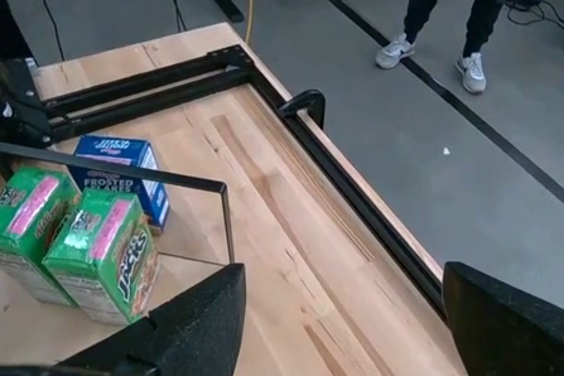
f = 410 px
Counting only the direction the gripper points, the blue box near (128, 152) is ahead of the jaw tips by 0.312 m.
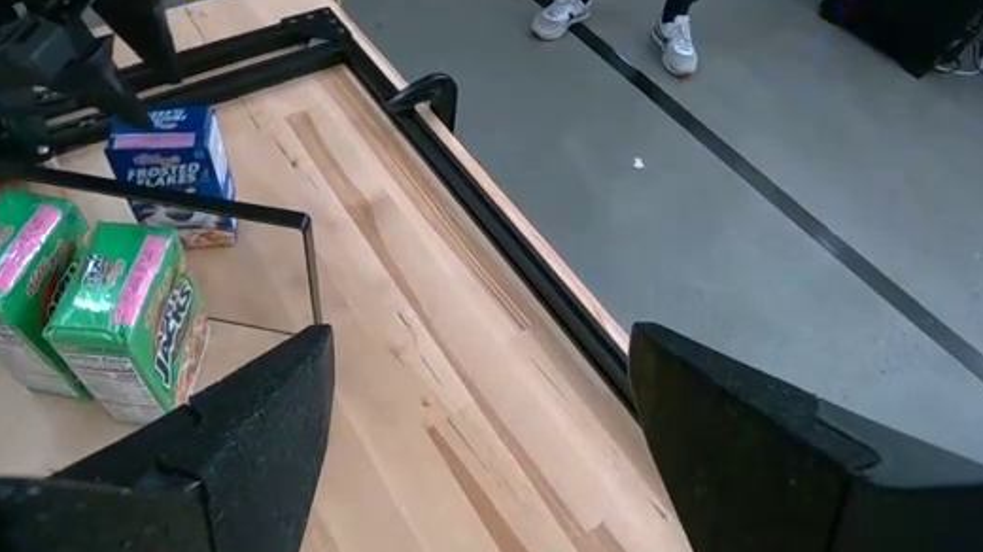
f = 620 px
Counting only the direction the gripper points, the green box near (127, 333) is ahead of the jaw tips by 0.167 m.
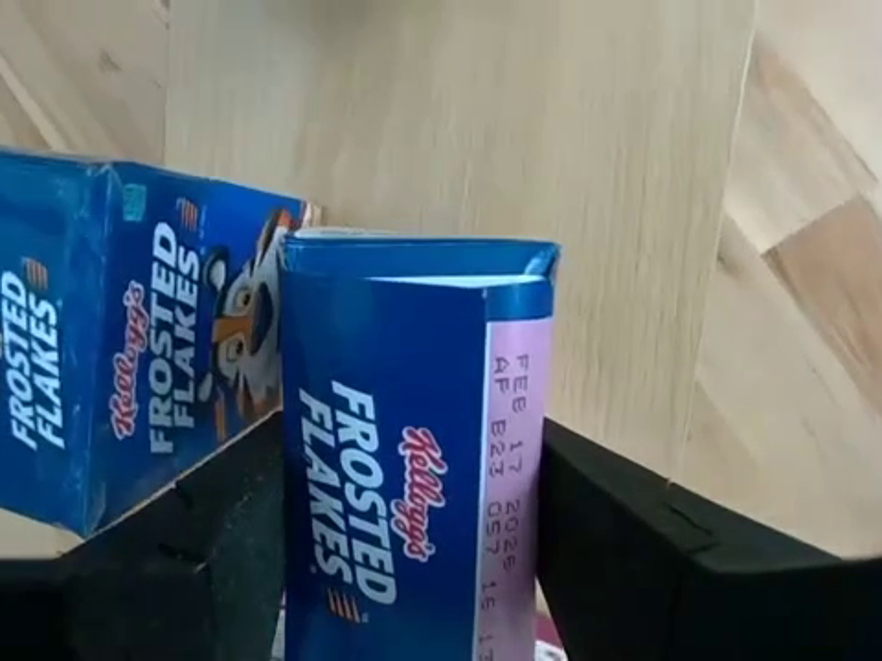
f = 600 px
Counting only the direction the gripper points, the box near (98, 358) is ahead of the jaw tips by 0.007 m.
